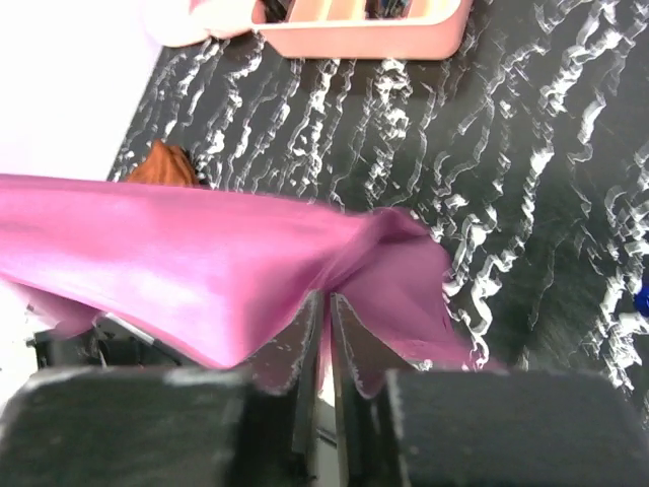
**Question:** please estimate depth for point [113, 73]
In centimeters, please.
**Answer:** roughly 76.3cm

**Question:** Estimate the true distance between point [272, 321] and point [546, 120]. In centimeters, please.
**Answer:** roughly 44.8cm

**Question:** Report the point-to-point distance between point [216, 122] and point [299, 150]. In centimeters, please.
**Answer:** roughly 18.1cm

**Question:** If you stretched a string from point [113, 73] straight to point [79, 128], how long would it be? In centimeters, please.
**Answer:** roughly 12.6cm

